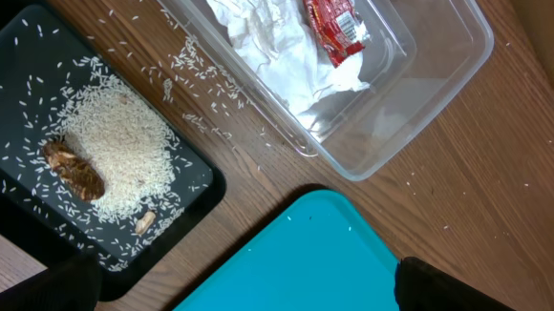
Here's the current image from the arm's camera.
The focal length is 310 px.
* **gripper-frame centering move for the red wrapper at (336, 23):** 8.7 centimeters right, 5.9 centimeters up
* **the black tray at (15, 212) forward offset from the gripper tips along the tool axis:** 18.3 centimeters
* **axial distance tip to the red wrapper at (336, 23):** 27.2 centimeters
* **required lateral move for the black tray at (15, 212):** left
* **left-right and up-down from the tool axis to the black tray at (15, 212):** 23.6 centimeters left, 11.1 centimeters down
